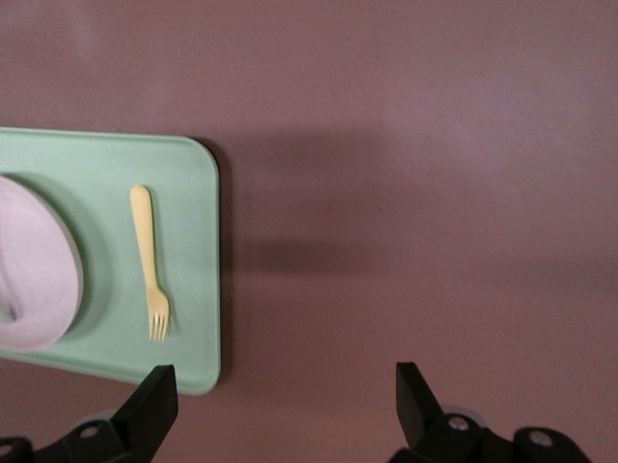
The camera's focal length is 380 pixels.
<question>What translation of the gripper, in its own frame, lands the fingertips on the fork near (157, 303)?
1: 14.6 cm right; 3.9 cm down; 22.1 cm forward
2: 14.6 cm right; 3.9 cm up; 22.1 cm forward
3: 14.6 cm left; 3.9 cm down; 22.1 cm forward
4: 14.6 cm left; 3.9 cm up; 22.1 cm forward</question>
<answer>3</answer>
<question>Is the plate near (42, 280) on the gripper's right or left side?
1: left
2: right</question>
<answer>1</answer>
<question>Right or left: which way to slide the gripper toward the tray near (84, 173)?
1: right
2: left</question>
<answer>2</answer>
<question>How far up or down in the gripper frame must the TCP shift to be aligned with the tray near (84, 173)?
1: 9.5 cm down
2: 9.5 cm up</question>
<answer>2</answer>
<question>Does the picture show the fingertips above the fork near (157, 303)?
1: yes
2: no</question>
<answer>2</answer>
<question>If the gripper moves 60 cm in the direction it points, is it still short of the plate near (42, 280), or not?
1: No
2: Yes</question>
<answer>1</answer>
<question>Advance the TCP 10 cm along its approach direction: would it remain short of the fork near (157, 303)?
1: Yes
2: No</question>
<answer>1</answer>
